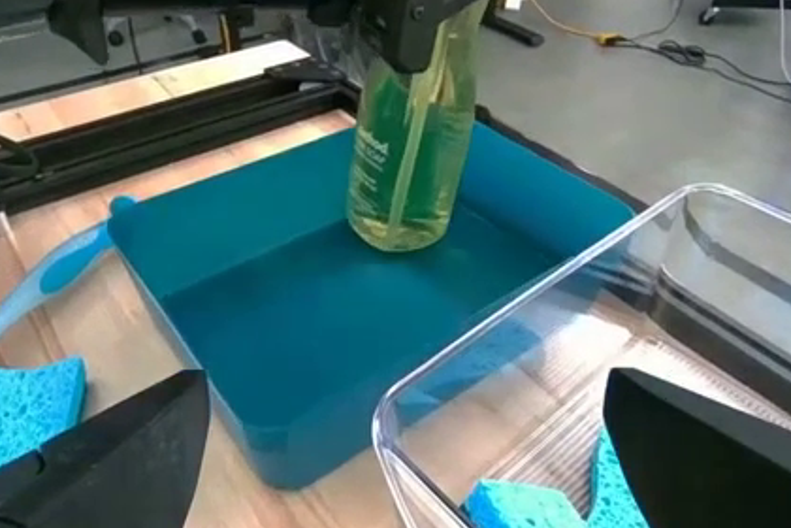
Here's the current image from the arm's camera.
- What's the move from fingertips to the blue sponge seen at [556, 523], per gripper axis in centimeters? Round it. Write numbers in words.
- Right: seven centimetres; down: eleven centimetres; forward: nine centimetres
